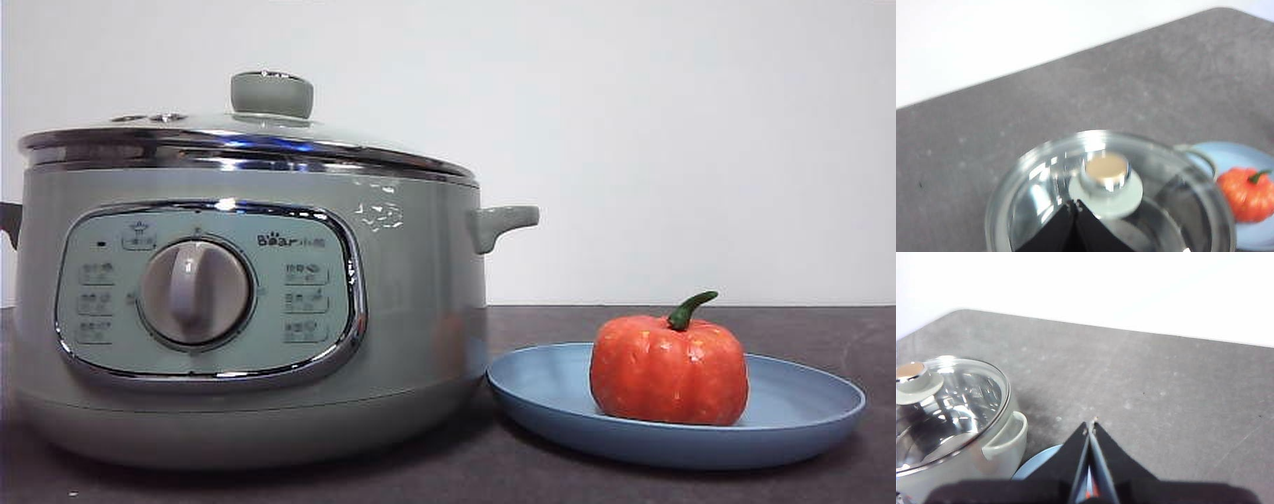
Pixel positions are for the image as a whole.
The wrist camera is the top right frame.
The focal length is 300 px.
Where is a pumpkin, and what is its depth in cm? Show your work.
Pixel: (1248, 193)
Edge pixels: (1238, 167), (1264, 219)
Span in the image = sqrt((1264 - 1238)**2 + (219 - 167)**2) = 58 px
Physical span ~ 8.0 cm
Depth = focal length * physical span / span in the image = 300 * 8.0 / 58 = 41.4 cm
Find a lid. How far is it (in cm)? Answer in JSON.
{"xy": [1036, 194], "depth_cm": 36.1}
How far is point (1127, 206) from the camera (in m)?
0.26
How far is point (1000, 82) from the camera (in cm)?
76.8
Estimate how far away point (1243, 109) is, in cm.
62.7
